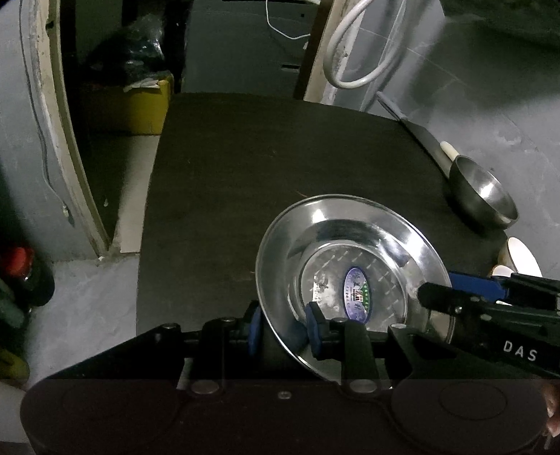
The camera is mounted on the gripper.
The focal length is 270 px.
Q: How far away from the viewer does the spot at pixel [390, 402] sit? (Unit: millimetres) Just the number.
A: 48
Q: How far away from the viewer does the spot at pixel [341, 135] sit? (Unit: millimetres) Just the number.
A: 357
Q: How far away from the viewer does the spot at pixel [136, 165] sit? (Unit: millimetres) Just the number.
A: 1282
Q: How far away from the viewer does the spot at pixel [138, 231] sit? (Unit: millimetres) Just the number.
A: 1041
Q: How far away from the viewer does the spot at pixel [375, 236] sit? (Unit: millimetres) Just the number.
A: 207
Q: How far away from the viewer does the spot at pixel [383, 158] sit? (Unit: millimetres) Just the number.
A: 344
